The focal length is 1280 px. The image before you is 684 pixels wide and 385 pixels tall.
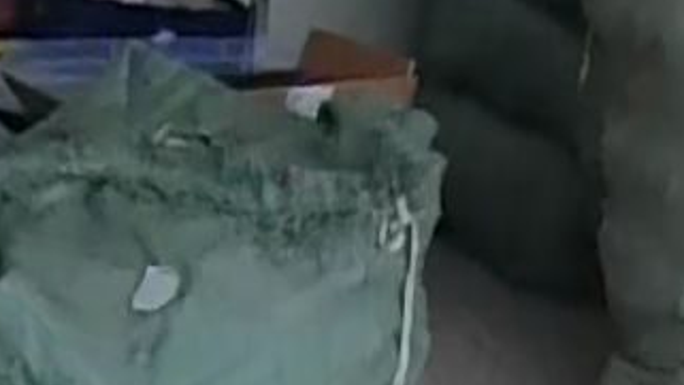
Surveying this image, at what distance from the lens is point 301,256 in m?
1.316

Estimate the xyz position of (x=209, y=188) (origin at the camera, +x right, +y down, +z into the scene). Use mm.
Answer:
(-134, -4, 1325)

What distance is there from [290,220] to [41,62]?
665 millimetres

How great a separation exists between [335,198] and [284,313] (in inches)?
5.14

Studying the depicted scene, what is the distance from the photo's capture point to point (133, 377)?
3.989 feet

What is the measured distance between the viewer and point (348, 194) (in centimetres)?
133.1

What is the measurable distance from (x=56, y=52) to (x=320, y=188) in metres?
0.638

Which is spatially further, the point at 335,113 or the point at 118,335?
the point at 335,113

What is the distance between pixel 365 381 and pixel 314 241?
16.5cm

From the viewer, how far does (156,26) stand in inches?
75.33

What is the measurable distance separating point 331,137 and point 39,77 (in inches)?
22.98

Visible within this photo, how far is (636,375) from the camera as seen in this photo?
62.87 inches

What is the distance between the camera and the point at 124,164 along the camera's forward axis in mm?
1369

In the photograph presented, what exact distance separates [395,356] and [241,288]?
0.183m

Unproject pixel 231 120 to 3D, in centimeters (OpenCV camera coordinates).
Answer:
(-12.4, -8.2, 145.9)

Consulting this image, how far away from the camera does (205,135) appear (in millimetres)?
1483

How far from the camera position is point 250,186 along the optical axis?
133.7 cm

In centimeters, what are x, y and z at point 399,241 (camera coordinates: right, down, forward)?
(5.9, 5.0, 131.1)

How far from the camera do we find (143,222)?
1.332 m
